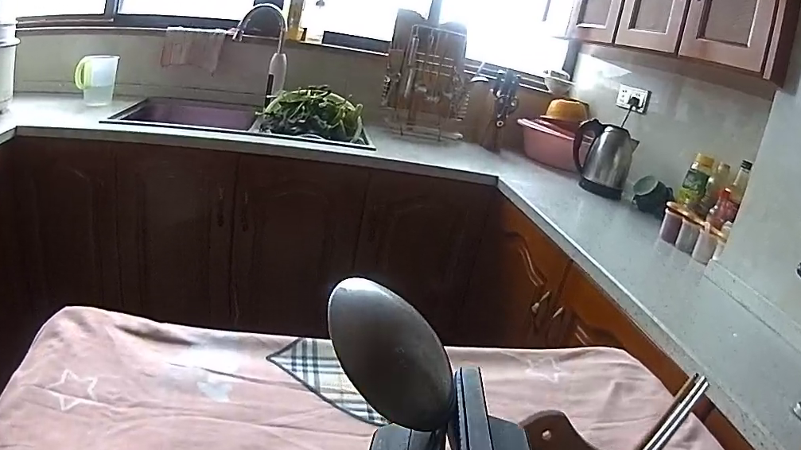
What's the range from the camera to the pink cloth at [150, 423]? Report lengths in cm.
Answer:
38.2 centimeters
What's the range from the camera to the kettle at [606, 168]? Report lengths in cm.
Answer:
146.0 centimeters
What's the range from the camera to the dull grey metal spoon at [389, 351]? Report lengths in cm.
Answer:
9.4 centimeters
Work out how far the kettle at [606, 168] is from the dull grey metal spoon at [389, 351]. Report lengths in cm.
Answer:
149.2 centimeters
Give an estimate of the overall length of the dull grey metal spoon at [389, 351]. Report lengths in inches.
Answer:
1.4 inches
